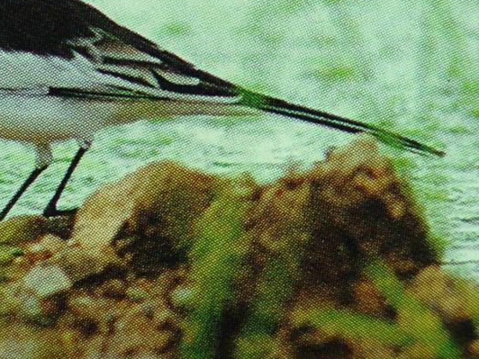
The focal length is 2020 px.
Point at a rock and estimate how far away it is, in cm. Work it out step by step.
Pixel: (146, 213)
Opposite edges: (76, 240), (225, 183)
Span in pixels = sqrt((225 - 76)**2 + (240 - 183)**2) = 160 px
Real span ~ 4.8 cm
Distance = focal length * real span / span in pixels = 2020 * 4.8 / 160 = 60.6 cm
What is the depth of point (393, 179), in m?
0.605
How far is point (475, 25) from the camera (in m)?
0.754
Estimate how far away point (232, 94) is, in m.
0.627
